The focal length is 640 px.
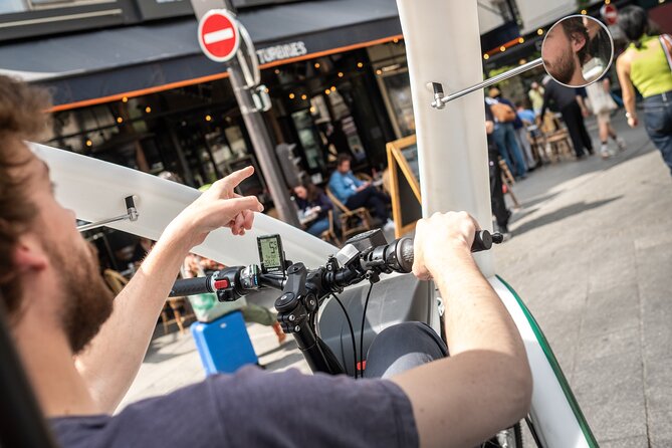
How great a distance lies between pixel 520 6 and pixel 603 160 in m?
11.8

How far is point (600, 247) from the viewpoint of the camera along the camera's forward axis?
5605mm

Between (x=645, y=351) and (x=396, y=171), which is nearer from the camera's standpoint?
(x=645, y=351)

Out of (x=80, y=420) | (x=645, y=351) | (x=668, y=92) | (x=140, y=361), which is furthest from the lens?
(x=668, y=92)

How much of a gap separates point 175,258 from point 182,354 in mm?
5834

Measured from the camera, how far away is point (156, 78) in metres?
8.41

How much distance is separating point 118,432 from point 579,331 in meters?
3.70

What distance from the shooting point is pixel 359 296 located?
2.16 meters

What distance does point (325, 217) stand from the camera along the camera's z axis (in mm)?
9641

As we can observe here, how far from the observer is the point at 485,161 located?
2.07 m

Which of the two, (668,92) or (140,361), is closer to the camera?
(140,361)

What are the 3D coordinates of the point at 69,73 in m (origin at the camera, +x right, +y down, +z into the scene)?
(-3.20, -1.80, 7.69)

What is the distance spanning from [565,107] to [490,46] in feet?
34.4

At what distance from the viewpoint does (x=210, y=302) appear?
5.20 metres

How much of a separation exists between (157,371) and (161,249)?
5.42 m

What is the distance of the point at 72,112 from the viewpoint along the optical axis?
1008 cm

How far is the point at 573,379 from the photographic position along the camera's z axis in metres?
3.51

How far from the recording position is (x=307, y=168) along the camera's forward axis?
13.9m

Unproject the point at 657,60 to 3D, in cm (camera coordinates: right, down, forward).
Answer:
(259, -131, 515)

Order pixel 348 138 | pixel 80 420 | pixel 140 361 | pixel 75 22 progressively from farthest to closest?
pixel 348 138 > pixel 75 22 > pixel 140 361 > pixel 80 420

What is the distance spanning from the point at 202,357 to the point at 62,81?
165 inches

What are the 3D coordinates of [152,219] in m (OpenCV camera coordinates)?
(-0.57, -0.01, 2.00)
